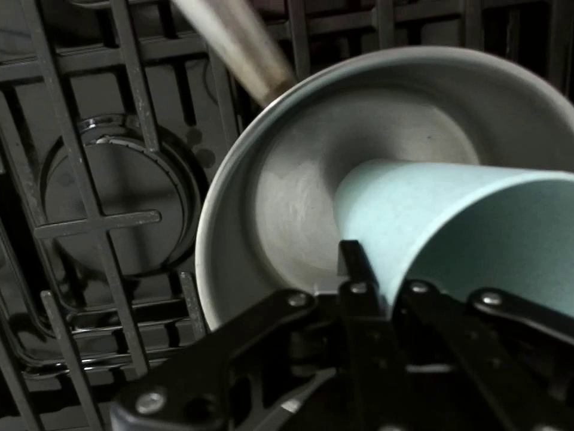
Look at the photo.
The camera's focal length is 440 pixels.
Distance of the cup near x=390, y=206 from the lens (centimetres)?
16.8 cm
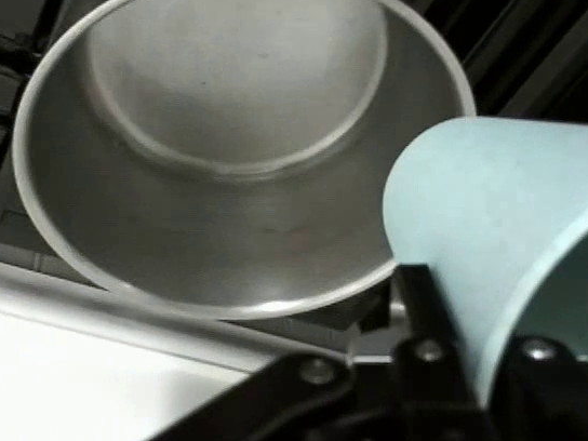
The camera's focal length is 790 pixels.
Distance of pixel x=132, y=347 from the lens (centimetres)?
58.7 cm
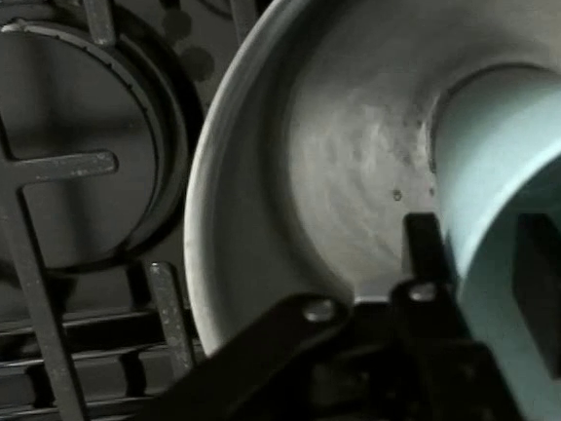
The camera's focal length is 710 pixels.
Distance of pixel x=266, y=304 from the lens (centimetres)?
22.5 cm
